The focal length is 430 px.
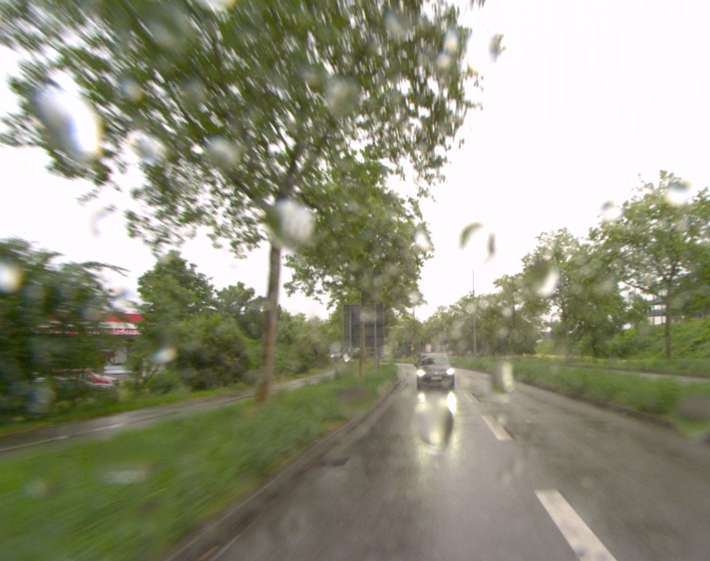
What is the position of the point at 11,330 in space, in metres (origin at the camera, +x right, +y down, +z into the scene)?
(-8.54, 1.45, 13.25)

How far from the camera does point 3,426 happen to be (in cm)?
1236

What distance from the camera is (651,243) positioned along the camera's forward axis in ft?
84.7

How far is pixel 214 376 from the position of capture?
23.8 metres

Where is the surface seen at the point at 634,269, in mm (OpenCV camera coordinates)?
(18840, -1021, 26401)

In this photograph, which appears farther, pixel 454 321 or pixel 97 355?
pixel 454 321

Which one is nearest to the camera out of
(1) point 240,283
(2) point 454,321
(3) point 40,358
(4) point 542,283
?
(3) point 40,358

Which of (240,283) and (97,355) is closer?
(97,355)

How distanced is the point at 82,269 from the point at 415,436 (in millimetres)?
11886

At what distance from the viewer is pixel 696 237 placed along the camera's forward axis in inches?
839

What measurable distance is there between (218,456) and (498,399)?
9.68 m

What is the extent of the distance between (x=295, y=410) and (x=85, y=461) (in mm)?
3710

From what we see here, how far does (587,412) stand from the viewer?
928 centimetres

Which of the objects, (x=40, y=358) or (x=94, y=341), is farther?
(x=94, y=341)

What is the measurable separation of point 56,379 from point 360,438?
985cm

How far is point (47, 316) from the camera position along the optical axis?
13.7 metres

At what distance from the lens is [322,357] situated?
51.8m

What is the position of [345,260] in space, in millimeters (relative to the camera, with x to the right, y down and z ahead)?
(-119, -577, 13620)

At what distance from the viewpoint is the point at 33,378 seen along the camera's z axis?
47.5 feet

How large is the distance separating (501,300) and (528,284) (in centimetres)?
1620

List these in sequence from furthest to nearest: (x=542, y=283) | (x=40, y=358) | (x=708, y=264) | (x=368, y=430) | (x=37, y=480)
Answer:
(x=542, y=283), (x=708, y=264), (x=40, y=358), (x=368, y=430), (x=37, y=480)

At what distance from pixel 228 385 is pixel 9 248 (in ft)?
39.3

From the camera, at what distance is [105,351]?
1434 centimetres
